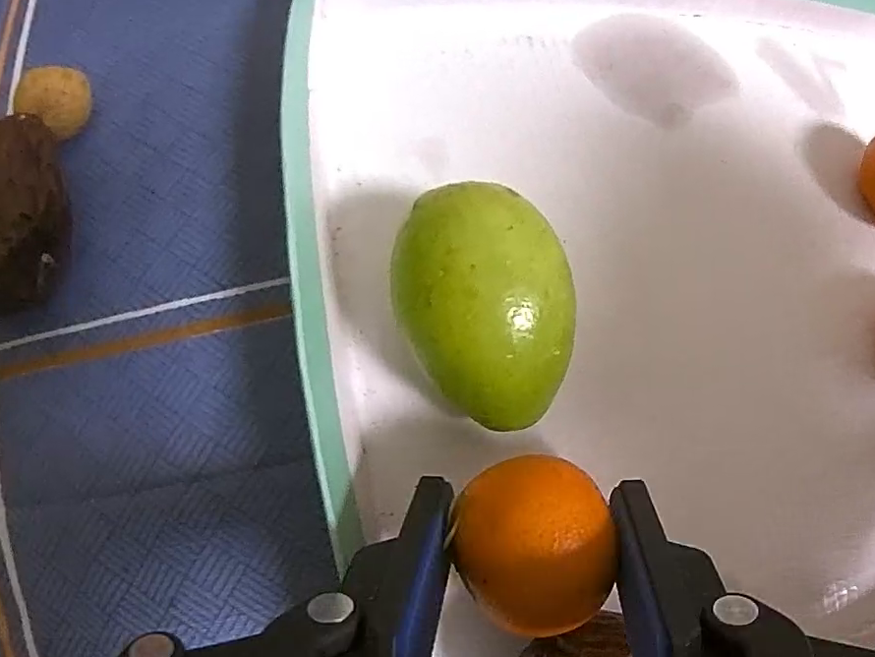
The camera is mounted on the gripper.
### For someone standing behind the camera and facing the same way, is the green fruit near x=478, y=275 to their right or left of the dark brown wrinkled fruit near x=14, y=226?
right

### In a mirrored copy of this image, which would be further right, the green fruit near x=478, y=275 or the dark brown wrinkled fruit near x=14, y=226?
the dark brown wrinkled fruit

